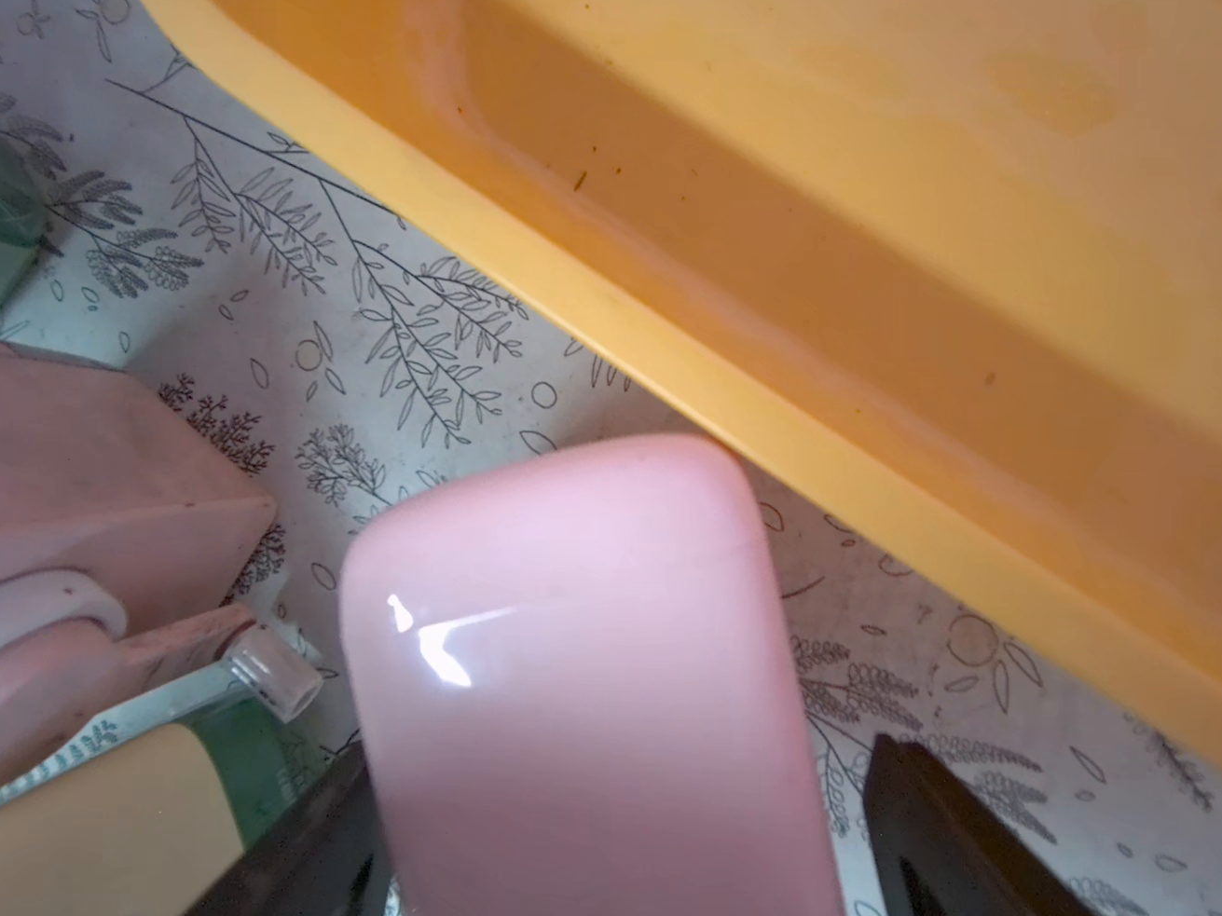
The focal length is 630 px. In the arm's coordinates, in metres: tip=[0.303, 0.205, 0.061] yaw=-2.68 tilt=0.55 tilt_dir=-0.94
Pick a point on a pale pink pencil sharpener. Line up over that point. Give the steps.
Pale pink pencil sharpener: pixel (568, 642)
Going straight down, the gripper lands at: (632, 786)
Gap right in the picture ≈ -0.005 m
Gap up in the picture ≈ 0.025 m
Picture right, in the arm's axes = (cos(yaw), sin(yaw)) = (cos(-2.68), sin(-2.68)) = (-0.895, -0.445)
Picture up, in the arm's axes = (-sin(yaw), cos(yaw)) = (0.445, -0.895)
Move = gap right × picture right + gap up × picture up = -0.005 × (-0.895, -0.445) + 0.025 × (0.445, -0.895) = (0.016, -0.020) m
Goal = tip + move = (0.303, 0.205) + (0.016, -0.020) = (0.319, 0.185) m
Distance to move = √(0.016² + (-0.020)²) = 0.026 m
Already lined up (within 0.02 m)? 0.026 ≥ 0.02, so no
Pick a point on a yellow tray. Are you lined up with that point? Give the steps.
Yellow tray: pixel (1034, 192)
Going straight down, the gripper lands at: (632, 786)
Gap right in the picture ≈ 0.084 m
Gap up in the picture ≈ 0.103 m
Picture right, in the arm's axes = (cos(yaw), sin(yaw)) = (cos(-2.68), sin(-2.68)) = (-0.895, -0.445)
Picture up, in the arm's axes = (-sin(yaw), cos(yaw)) = (0.445, -0.895)
Move = gap right × picture right + gap up × picture up = 0.084 × (-0.895, -0.445) + 0.103 × (0.445, -0.895) = (-0.029, -0.130) m
Goal = tip + move = (0.303, 0.205) + (-0.029, -0.130) = (0.274, 0.075) m
Distance to move = √((-0.029)² + (-0.130)²) = 0.133 m
Lined up (within 0.02 m)? 0.133 ≥ 0.02, so no
